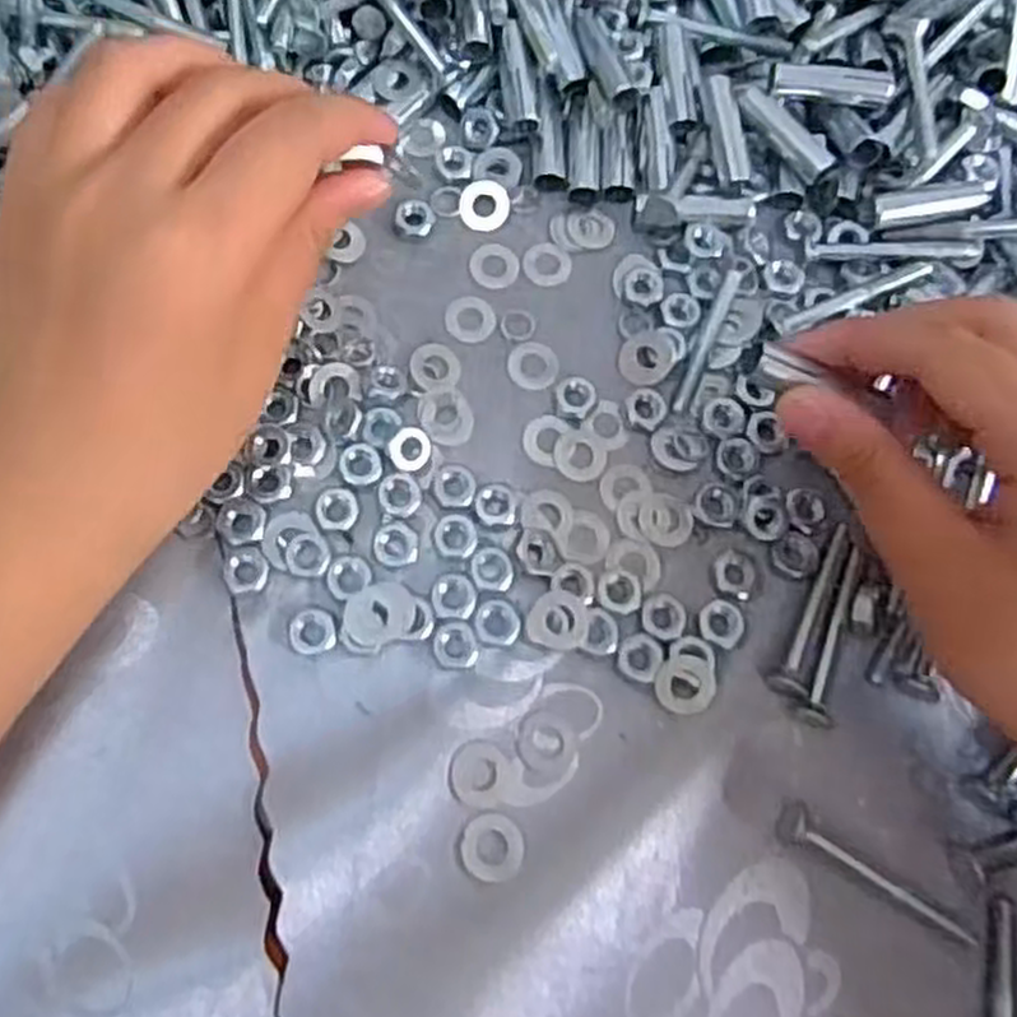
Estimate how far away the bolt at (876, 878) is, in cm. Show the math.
Opposite edges: (781, 812), (970, 948)
Physical span ≈ 6.2 cm
Span in pixels = √((970 − 781)² + (948 − 812)²) = 233 px
Focal length ≈ 980 px
Distance = focal length × physical span / span in pixels = 980 × 6.2 / 233 = 26.1 cm
